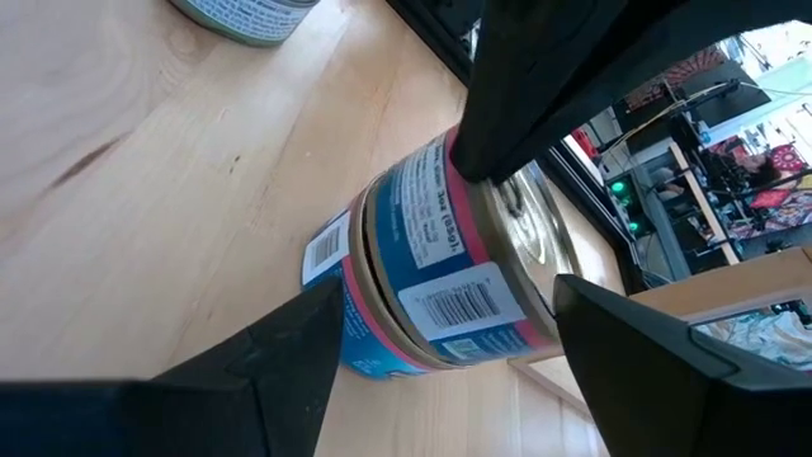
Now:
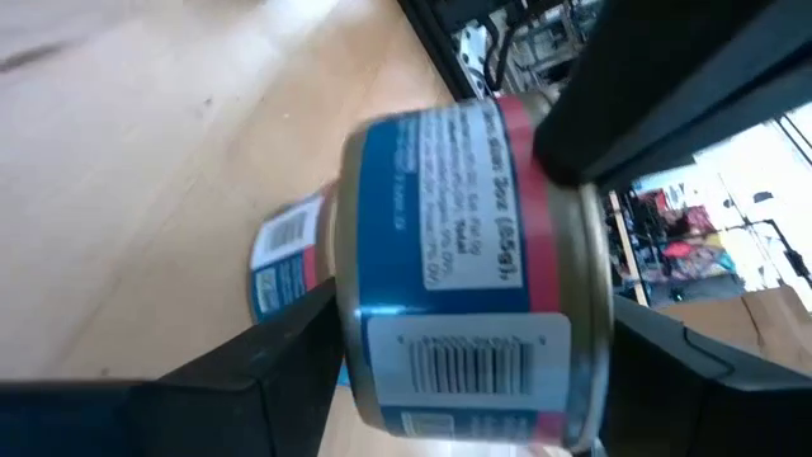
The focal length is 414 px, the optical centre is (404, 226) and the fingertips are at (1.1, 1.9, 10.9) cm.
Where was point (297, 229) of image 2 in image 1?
[334, 243]
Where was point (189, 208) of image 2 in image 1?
[234, 257]
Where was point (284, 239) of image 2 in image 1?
[325, 254]
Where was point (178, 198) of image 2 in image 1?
[223, 251]
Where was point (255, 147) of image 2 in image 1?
[284, 189]
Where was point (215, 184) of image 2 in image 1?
[253, 232]
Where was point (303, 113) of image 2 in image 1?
[325, 147]
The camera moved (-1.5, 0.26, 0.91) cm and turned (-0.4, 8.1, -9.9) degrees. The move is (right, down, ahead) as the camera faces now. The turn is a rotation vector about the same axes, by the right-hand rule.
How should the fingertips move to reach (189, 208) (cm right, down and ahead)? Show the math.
Match in image 1: (234, 257)
Lens distortion: small
Corrected for the turn = (234, 257) rotated by (0.4, -8.1, 9.9) degrees = (158, 219)
Shift in x = 158 - 189 = -31 px
Pixels from centre = 158 - 404 = -246 px
Depth = (focal length * move right - pixels from centre * move ahead) / shift = (414 * (-1.5) - (-246) * 0.91) / (-31) = (-621 - (-223.86)) / (-31) = -397.14 / (-31) = 12.8 cm
Right of the camera = (x - centre x) * depth / focal length = (189 - 404) * 12.8 / 414 = -6.6 cm
Down from the camera = (y - centre y) * depth / focal length = (208 - 226) * 12.8 / 414 = -0.6 cm
From the fingertips = (right, down, depth) - fingertips = (-6.6, -0.6, 12.8) - (1.1, 1.9, 10.9) = (-7.7, -2.5, 1.9) cm
Between the fingers? no
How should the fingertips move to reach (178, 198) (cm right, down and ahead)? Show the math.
Match in image 1: (223, 251)
Lens distortion: small
Corrected for the turn = (223, 251) rotated by (0.4, -8.1, 9.9) degrees = (147, 211)
Shift in x = 147 - 178 = -31 px
Pixels from centre = 147 - 404 = -257 px
Depth = (focal length * move right - pixels from centre * move ahead) / shift = (414 * (-1.5) - (-257) * 0.91) / (-31) = (-621 - (-233.87)) / (-31) = -387.13 / (-31) = 12.5 cm
Right of the camera = (x - centre x) * depth / focal length = (178 - 404) * 12.5 / 414 = -6.8 cm
Down from the camera = (y - centre y) * depth / focal length = (198 - 226) * 12.5 / 414 = -0.8 cm
From the fingertips = (right, down, depth) - fingertips = (-6.8, -0.8, 12.5) - (1.1, 1.9, 10.9) = (-7.9, -2.7, 1.6) cm
Between the fingers? no
